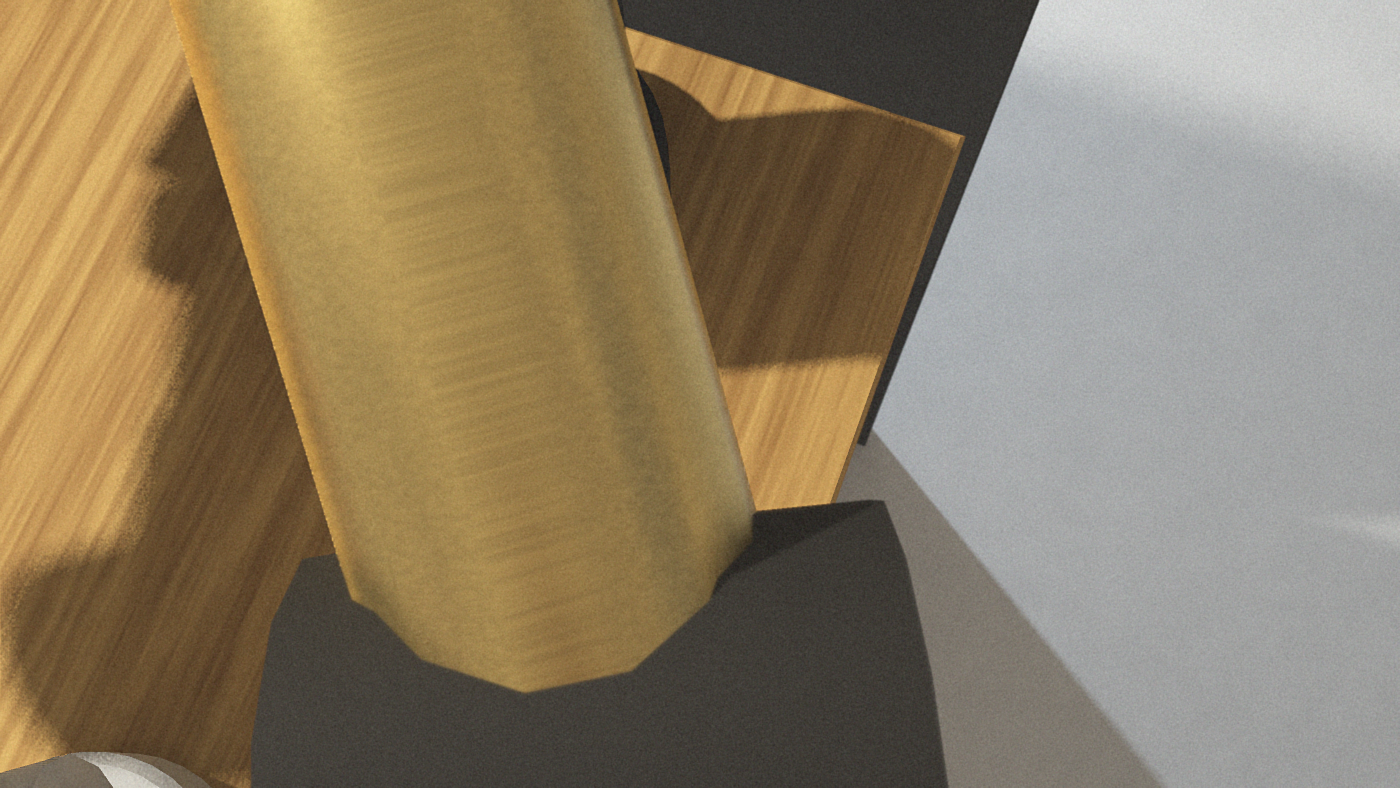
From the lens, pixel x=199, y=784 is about 0.486 m away.
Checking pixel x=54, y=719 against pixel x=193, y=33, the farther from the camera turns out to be pixel x=54, y=719.
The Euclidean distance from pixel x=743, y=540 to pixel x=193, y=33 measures 0.128 m.
